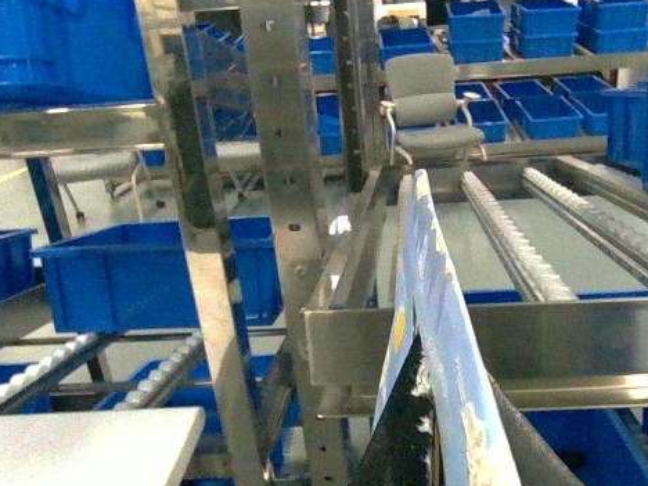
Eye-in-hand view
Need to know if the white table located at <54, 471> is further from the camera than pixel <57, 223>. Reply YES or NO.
NO
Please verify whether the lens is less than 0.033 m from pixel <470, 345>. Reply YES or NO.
NO
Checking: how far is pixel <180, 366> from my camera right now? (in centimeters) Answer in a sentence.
From the viewpoint of this photo, pixel <180, 366> is 96.0 cm away.
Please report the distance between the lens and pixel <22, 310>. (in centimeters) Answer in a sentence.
Relative to the camera, pixel <22, 310> sits at a depth of 131.0 cm.
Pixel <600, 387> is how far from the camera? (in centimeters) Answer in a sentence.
In camera coordinates, pixel <600, 387> has a depth of 46.6 cm.
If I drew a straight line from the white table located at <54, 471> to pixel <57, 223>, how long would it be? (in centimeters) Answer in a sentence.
Taking depth into account, the white table located at <54, 471> and pixel <57, 223> are 93.6 cm apart.
